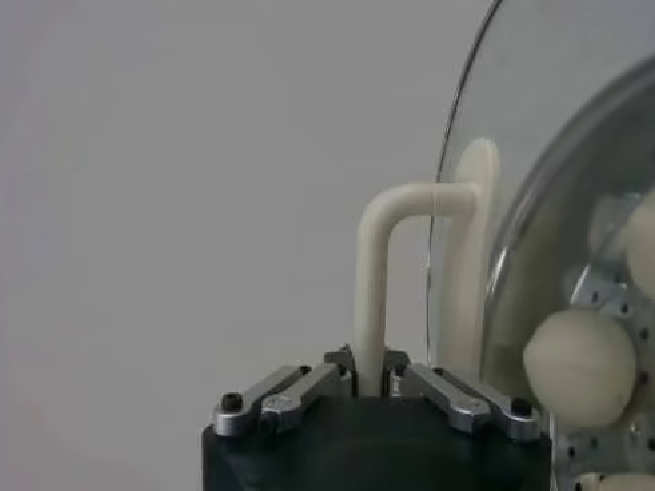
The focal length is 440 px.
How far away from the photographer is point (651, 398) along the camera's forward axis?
245mm

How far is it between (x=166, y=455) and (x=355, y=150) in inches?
17.67

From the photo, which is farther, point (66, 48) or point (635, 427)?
point (66, 48)

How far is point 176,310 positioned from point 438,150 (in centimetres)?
37.4

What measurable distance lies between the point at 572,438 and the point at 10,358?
61.6 cm

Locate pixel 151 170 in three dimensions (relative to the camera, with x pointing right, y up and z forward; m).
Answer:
(-0.210, 0.090, 0.533)

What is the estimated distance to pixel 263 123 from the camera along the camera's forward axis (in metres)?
0.527

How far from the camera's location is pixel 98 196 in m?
0.535

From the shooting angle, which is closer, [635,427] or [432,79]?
[635,427]

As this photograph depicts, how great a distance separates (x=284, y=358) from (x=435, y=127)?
338mm

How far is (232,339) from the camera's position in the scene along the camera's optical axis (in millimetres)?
547

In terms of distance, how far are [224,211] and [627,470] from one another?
0.450 m

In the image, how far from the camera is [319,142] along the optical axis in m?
0.529

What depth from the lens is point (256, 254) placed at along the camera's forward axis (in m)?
0.538

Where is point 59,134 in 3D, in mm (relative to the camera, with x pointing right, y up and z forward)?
(-316, 131, 529)

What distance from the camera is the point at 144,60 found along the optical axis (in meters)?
0.522

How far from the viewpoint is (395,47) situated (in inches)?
20.47

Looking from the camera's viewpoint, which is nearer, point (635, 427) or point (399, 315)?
point (635, 427)

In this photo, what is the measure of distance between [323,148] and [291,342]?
0.240 meters

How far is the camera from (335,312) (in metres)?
0.544

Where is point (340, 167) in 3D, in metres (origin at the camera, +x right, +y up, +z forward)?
(0.017, 0.094, 0.531)
